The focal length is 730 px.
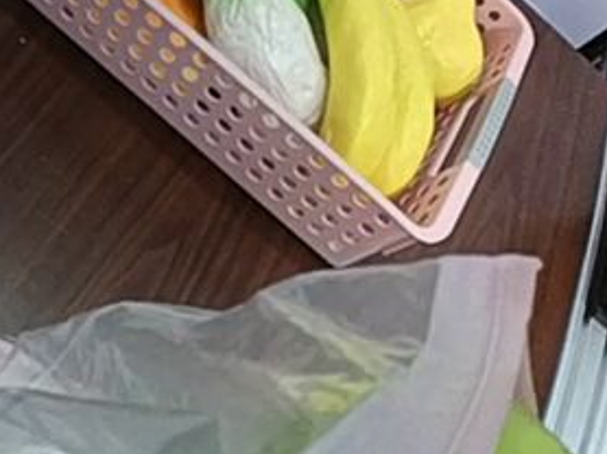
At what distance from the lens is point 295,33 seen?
0.355 meters

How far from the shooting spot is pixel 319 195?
1.214 ft

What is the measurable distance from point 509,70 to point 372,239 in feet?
0.491

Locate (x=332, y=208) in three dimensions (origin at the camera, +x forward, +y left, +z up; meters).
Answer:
(0.375, -0.015, 0.009)

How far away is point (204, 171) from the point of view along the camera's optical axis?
1.323 ft

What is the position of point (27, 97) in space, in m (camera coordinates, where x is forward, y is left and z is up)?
(0.363, 0.145, 0.068)

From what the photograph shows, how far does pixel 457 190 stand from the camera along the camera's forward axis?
1.234 feet

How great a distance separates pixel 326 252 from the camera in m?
0.409

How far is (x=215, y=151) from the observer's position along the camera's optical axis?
38.8 centimetres

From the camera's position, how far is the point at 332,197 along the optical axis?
367 mm

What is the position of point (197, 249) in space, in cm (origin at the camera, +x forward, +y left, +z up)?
(38.6, 5.6, -1.2)

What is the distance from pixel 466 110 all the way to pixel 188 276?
20.3 cm

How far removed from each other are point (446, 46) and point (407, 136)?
82mm

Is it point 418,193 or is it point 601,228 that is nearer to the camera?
point 418,193

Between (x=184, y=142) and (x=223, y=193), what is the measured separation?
0.116 ft

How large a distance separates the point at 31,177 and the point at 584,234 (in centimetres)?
41.6

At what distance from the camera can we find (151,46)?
34.9 cm

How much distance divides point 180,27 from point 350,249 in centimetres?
15.0

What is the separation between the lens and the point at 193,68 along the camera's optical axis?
1.149 ft
